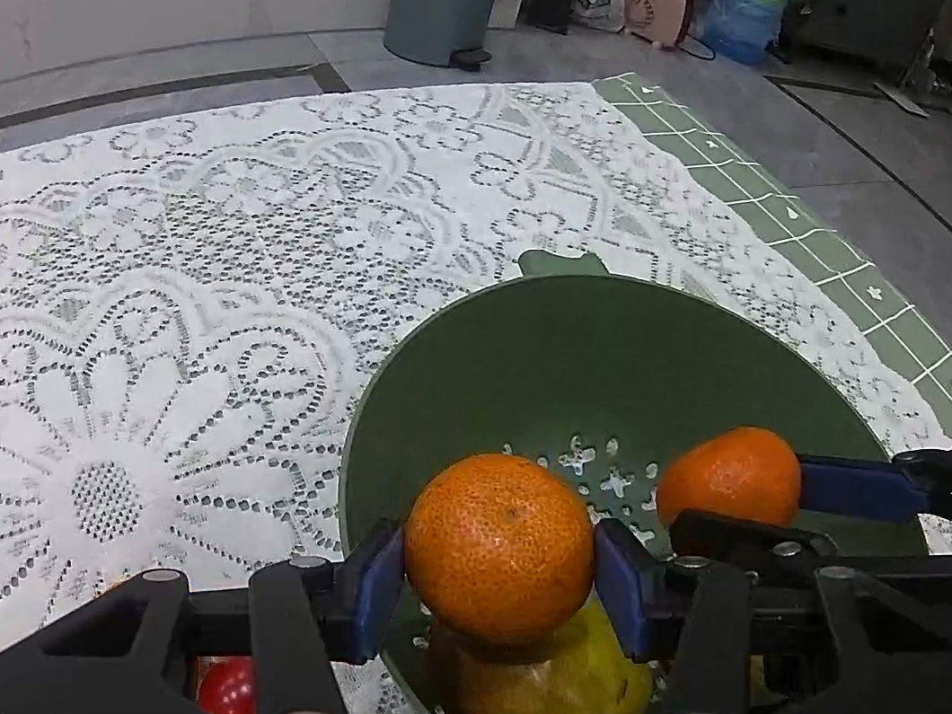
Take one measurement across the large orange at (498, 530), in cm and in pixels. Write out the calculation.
Real span ≈ 4.3 cm
Opposite edges: (498, 454), (498, 642)
Span in the image = 642 − 454 = 188 px
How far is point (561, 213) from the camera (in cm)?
41.8
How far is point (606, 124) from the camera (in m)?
0.525
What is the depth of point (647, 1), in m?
1.901
